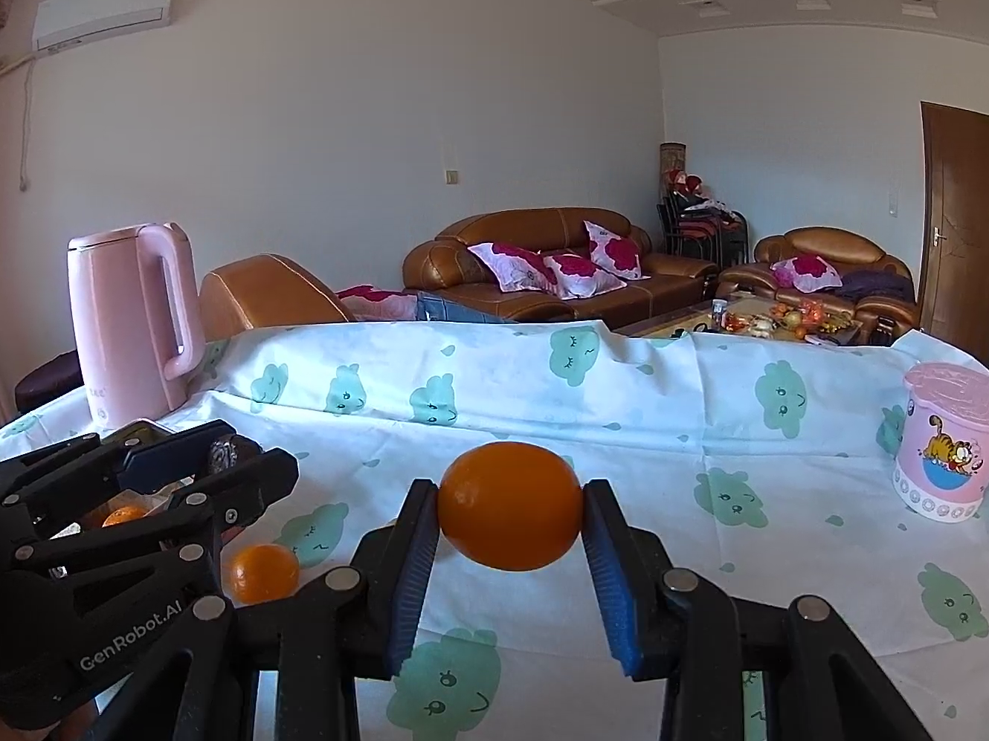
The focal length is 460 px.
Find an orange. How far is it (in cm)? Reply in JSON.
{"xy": [511, 500], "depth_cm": 10.8}
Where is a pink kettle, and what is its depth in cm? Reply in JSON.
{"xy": [131, 279], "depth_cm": 34.9}
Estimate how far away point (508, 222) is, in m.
2.737
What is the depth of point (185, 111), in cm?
155.8
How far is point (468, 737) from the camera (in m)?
0.133
